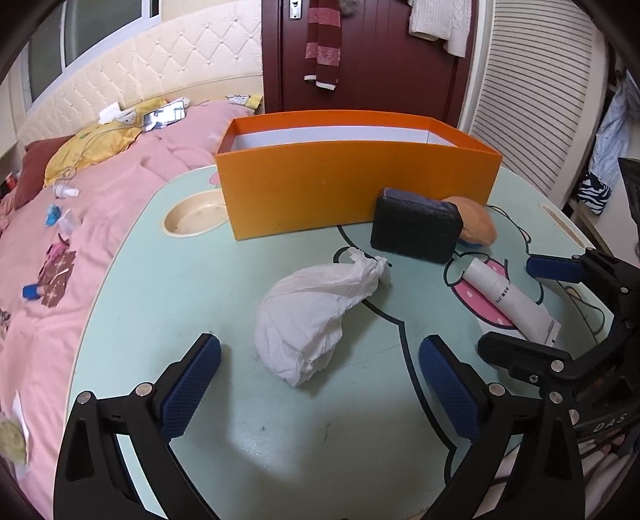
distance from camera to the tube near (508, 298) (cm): 11.7
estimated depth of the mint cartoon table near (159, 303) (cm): 13.4
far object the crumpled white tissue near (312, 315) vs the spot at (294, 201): spot at (294, 201)
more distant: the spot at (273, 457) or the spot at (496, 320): spot at (496, 320)
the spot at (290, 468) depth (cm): 7.6
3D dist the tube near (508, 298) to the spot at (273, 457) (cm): 15.2
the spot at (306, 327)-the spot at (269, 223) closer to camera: spot at (306, 327)
